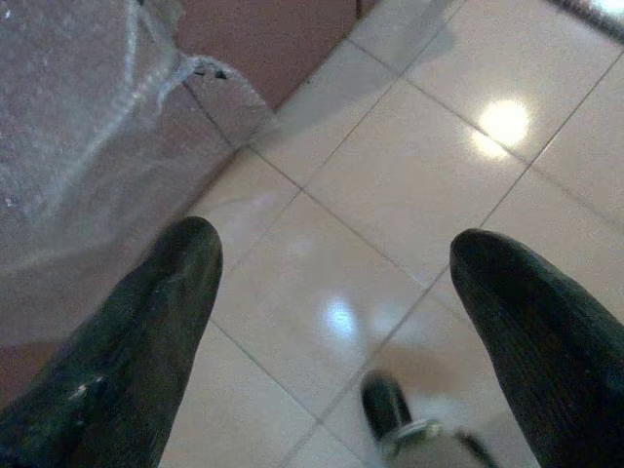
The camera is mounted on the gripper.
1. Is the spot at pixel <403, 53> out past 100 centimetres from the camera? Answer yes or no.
no
